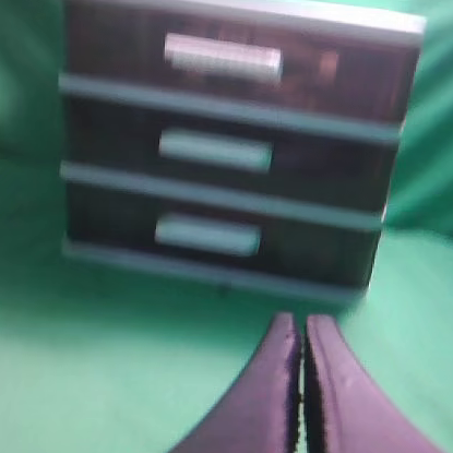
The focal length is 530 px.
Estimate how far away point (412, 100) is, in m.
0.721
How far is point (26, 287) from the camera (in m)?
0.515
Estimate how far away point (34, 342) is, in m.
0.444
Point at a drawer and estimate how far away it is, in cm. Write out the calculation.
Position in the image: (285, 163)
Opposite edges: (67, 131), (389, 179)
Apparent size = √((389 − 67)² + (179 − 131)²) = 326 px
Real size ≈ 31.1 cm
Distance from the camera = focal length × real size / apparent size = 530 × 31.1 / 326 = 50.6 cm
